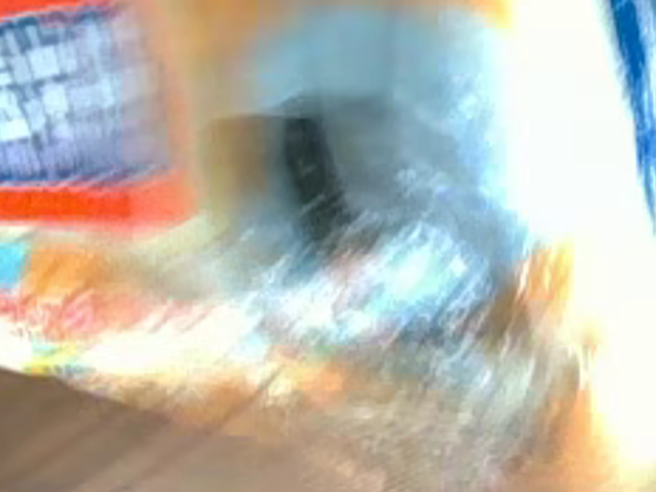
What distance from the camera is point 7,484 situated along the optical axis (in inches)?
11.52

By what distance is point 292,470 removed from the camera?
250 millimetres

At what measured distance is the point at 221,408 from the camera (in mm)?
249

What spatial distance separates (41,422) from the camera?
0.902 ft
